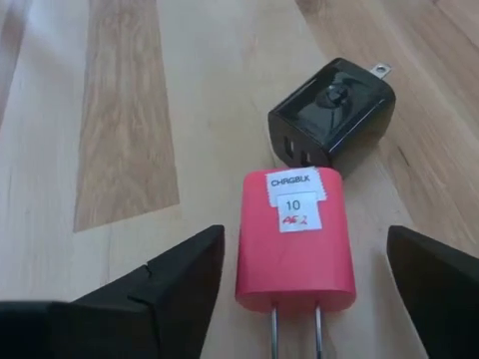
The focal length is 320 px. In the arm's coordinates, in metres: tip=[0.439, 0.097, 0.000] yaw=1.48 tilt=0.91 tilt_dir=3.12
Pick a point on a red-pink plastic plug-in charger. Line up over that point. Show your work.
Red-pink plastic plug-in charger: at (295, 239)
Where the gripper would land: (308, 236)
Gap right in the picture ≈ -0.003 m
Gap up in the picture ≈ -0.008 m
Picture right, in the arm's axes = (cos(yaw), sin(yaw)) = (cos(1.48), sin(1.48)) = (0.091, 0.996)
Picture up, in the arm's axes = (-sin(yaw), cos(yaw)) = (-0.996, 0.091)
Move = gap right * picture right + gap up * picture up = -0.003 * (0.091, 0.996) + (-0.008) * (-0.996, 0.091) = (0.008, -0.004) m
Target = tip + move = (0.439, 0.097) + (0.008, -0.004) = (0.447, 0.093) m
Distance to move = sqrt(0.008^2 + (-0.004)^2) = 0.009 m
Lined up before moving (within 0.02 m)? 0.009 < 0.02, so yes
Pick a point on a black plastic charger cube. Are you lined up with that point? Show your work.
Black plastic charger cube: at (333, 118)
Where the gripper would land: (308, 236)
Gap right in the picture ≈ 0.011 m
Gap up in the picture ≈ 0.037 m
Picture right, in the arm's axes = (cos(yaw), sin(yaw)) = (cos(1.48), sin(1.48)) = (0.091, 0.996)
Picture up, in the arm's axes = (-sin(yaw), cos(yaw)) = (-0.996, 0.091)
Move = gap right * picture right + gap up * picture up = 0.011 * (0.091, 0.996) + 0.037 * (-0.996, 0.091) = (-0.036, 0.014) m
Target = tip + move = (0.439, 0.097) + (-0.036, 0.014) = (0.403, 0.111) m
Distance to move = sqrt((-0.036)^2 + 0.014^2) = 0.039 m
Lined up (within 0.02 m)? 0.039 >= 0.02, so no
